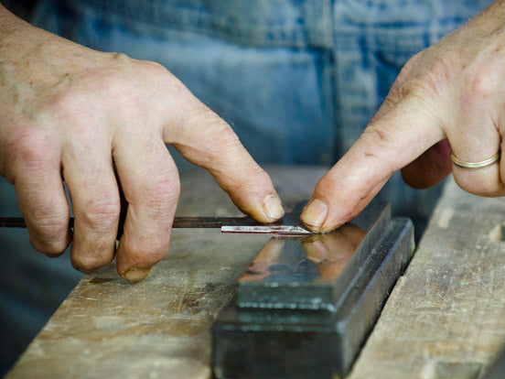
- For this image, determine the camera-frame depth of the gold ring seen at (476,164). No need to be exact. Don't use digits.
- Forty-four centimetres.
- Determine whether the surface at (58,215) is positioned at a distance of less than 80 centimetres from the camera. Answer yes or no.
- Yes.
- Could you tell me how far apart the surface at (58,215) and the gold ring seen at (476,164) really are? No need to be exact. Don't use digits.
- Nineteen centimetres.
